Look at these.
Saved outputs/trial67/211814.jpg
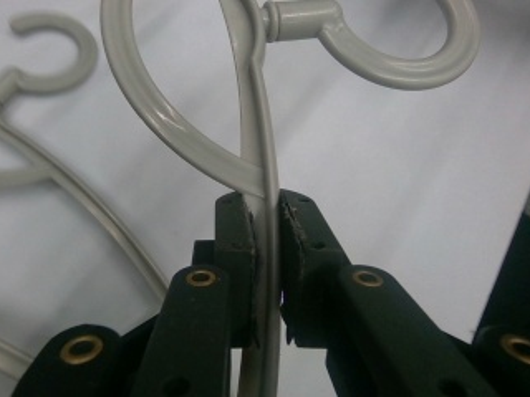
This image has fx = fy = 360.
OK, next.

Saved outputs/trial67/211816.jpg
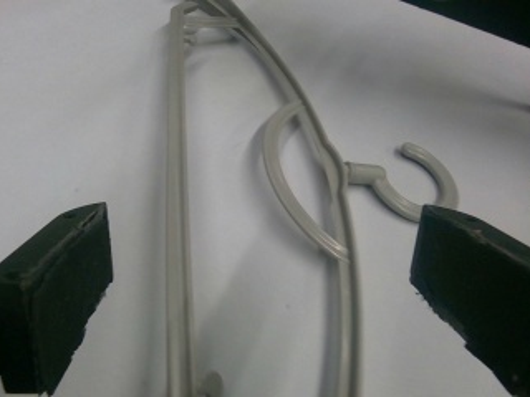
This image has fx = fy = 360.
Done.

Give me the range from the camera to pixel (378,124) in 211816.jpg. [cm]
28.1 cm.
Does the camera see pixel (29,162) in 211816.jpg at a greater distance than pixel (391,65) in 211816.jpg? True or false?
False.
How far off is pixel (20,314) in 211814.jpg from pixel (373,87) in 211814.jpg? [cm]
27.2 cm.
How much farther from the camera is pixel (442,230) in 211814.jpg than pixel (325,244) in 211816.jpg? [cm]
3.8 cm.
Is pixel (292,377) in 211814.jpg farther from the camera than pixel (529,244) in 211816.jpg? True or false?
False.
